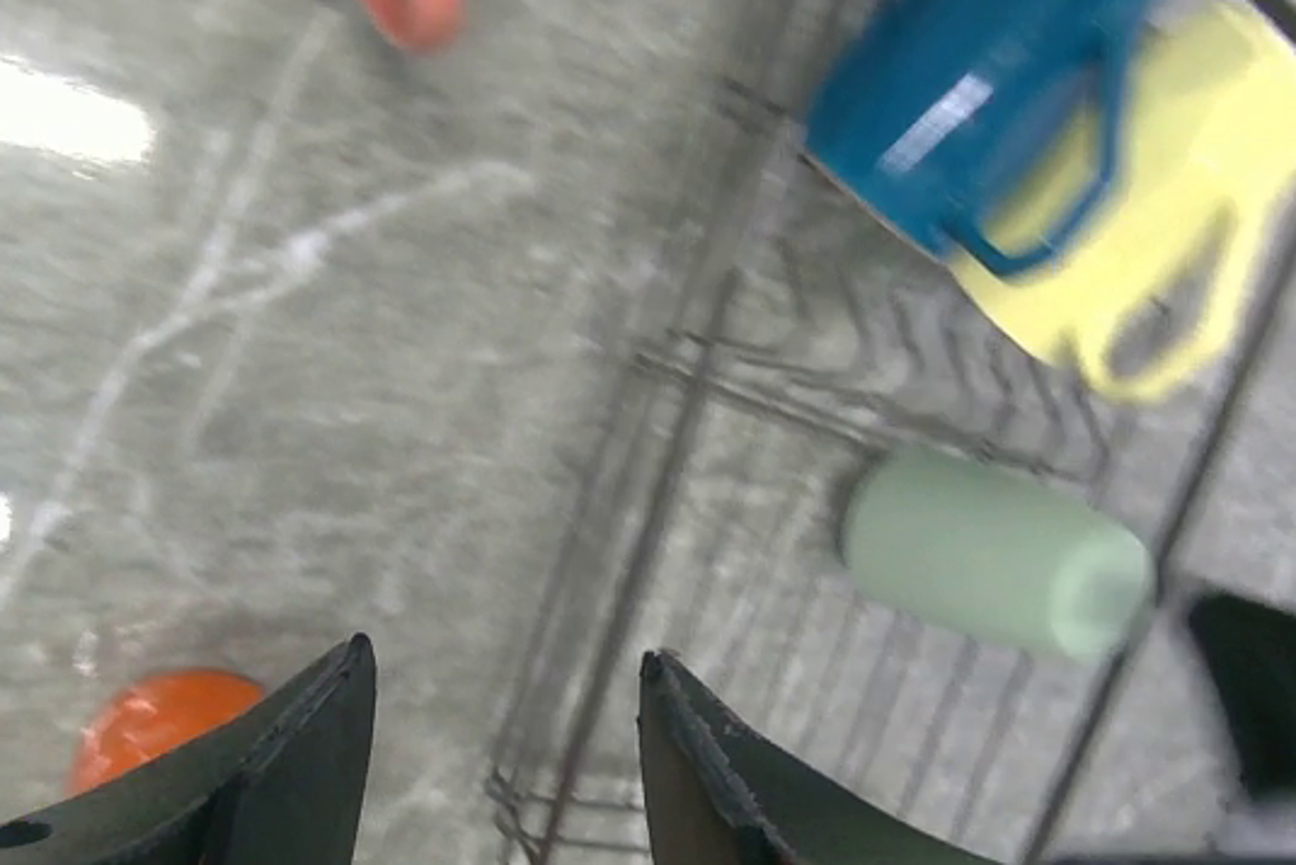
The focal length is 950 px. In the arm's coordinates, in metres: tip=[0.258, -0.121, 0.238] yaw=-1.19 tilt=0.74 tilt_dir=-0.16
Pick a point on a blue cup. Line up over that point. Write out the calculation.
Blue cup: pixel (975, 64)
Going straight down, the gripper lands at: (269, 456)
Offset right in the picture: about 0.199 m
Offset up in the picture: about 0.128 m
Picture right, in the arm's axes = (cos(yaw), sin(yaw)) = (cos(-1.19), sin(-1.19)) = (0.372, -0.928)
Picture up, in the arm's axes = (-sin(yaw), cos(yaw)) = (0.928, 0.372)
Move = offset right * picture right + offset up * picture up = 0.199 * (0.372, -0.928) + 0.128 * (0.928, 0.372) = (0.193, -0.137) m
Goal = tip + move = (0.258, -0.121) + (0.193, -0.137) = (0.451, -0.258) m
Length of the move = sqrt(0.193^2 + (-0.137)^2) = 0.237 m
Already lined up (within 0.02 m)? 0.237 >= 0.02, so no
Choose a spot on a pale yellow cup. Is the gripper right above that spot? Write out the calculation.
Pale yellow cup: pixel (1222, 127)
Going straight down, the gripper lands at: (269, 456)
Offset right in the picture: about 0.281 m
Offset up in the picture: about 0.113 m
Picture right, in the arm's axes = (cos(yaw), sin(yaw)) = (cos(-1.19), sin(-1.19)) = (0.372, -0.928)
Picture up, in the arm's axes = (-sin(yaw), cos(yaw)) = (0.928, 0.372)
Move = offset right * picture right + offset up * picture up = 0.281 * (0.372, -0.928) + 0.113 * (0.928, 0.372) = (0.209, -0.219) m
Goal = tip + move = (0.258, -0.121) + (0.209, -0.219) = (0.467, -0.340) m
Length of the move = sqrt(0.209^2 + (-0.219)^2) = 0.303 m
Lined up (within 0.02 m)? 0.303 >= 0.02, so no
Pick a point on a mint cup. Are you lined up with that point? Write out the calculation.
Mint cup: pixel (960, 543)
Going straight down, the gripper lands at: (269, 456)
Offset right in the picture: about 0.259 m
Offset up in the picture: about -0.038 m
Picture right, in the arm's axes = (cos(yaw), sin(yaw)) = (cos(-1.19), sin(-1.19)) = (0.372, -0.928)
Picture up, in the arm's axes = (-sin(yaw), cos(yaw)) = (0.928, 0.372)
Move = offset right * picture right + offset up * picture up = 0.259 * (0.372, -0.928) + (-0.038) * (0.928, 0.372) = (0.061, -0.254) m
Goal = tip + move = (0.258, -0.121) + (0.061, -0.254) = (0.319, -0.375) m
Length of the move = sqrt(0.061^2 + (-0.254)^2) = 0.261 m
Lined up (within 0.02 m)? 0.261 >= 0.02, so no
